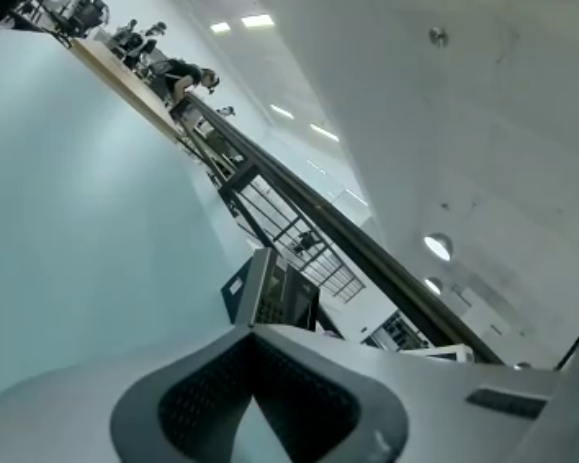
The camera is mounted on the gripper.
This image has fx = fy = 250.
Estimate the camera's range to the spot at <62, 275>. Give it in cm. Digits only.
14.9
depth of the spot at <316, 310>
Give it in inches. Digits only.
16.7
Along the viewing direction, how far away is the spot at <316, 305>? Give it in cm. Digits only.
42.8
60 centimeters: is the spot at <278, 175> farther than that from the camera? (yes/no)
Yes.
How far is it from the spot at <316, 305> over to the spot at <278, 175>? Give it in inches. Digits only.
24.1
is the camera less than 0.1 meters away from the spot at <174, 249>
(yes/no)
No.
